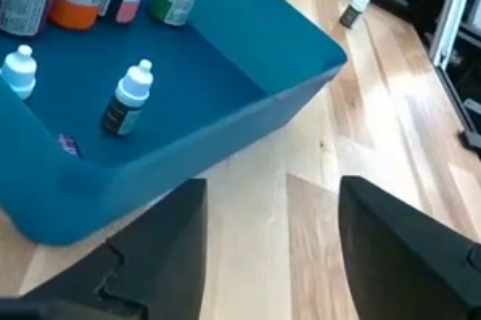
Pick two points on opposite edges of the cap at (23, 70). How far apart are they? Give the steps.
Real span ≈ 1.9 cm
Edge pixels: (9, 53), (34, 84)
Span in the image = √((34 − 9)² + (84 − 53)²) = 40 px
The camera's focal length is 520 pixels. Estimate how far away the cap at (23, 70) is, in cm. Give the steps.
Distance = focal length × real span / span in the image = 520 × 1.9 / 40 = 24.7 cm
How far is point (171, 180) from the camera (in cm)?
28.1
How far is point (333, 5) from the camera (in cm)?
67.8
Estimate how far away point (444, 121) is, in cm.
56.5
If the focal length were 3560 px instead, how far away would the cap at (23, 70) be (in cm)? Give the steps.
Distance = focal length × real span / span in the image = 3560 × 1.9 / 40 = 169.1 cm
